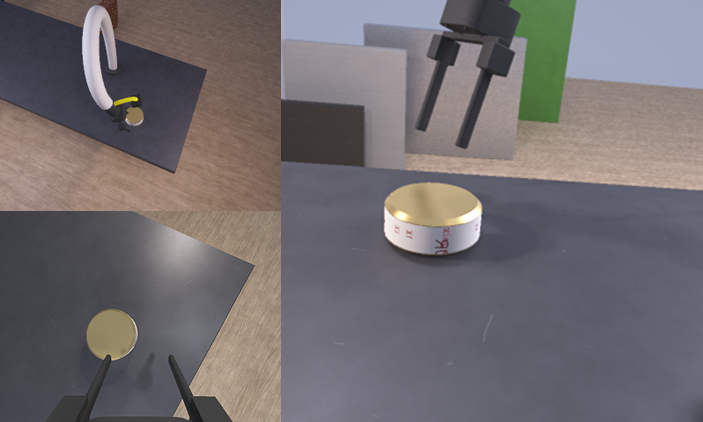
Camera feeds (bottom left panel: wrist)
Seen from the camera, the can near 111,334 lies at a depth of 0.211 m.
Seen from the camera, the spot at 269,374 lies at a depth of 0.828 m.
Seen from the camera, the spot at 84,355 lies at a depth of 0.245 m.
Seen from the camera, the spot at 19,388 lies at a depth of 0.246 m.
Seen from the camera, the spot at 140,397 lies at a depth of 0.223 m.
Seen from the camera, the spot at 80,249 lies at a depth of 0.285 m.
